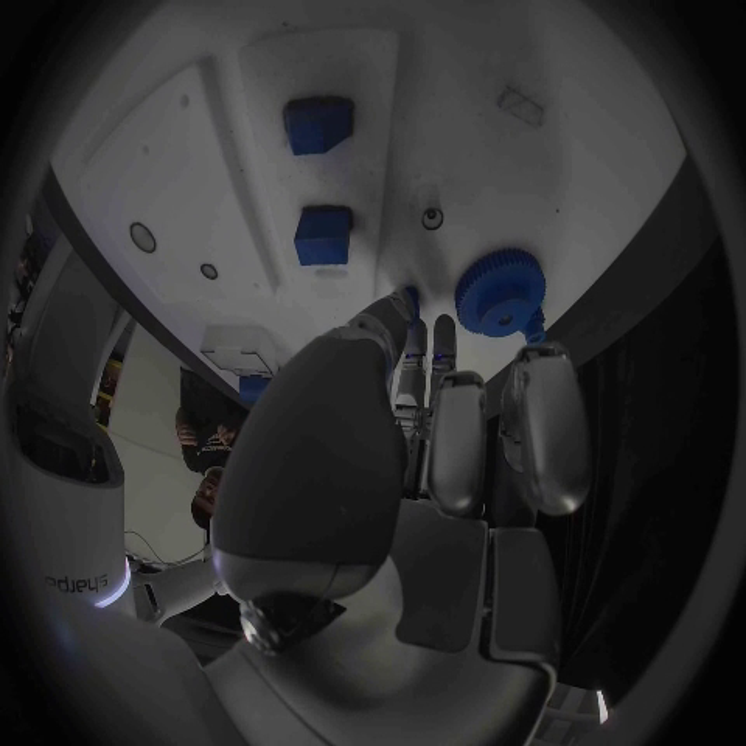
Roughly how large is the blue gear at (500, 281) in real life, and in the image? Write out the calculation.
True size: about 4.7 cm
Endpoints: (500, 249), (500, 336)
Size in pixels = 336 - 249 = 87 px
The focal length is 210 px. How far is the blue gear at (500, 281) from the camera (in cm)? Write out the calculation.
Depth = focal length * true size / size in pixels = 210 * 4.7 / 87 = 11.3 cm
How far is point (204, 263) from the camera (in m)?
0.10
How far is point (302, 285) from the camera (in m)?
0.12
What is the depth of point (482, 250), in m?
0.10
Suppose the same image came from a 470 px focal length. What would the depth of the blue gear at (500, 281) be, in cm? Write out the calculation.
Depth = focal length * true size / size in pixels = 470 * 4.7 / 87 = 25.4 cm
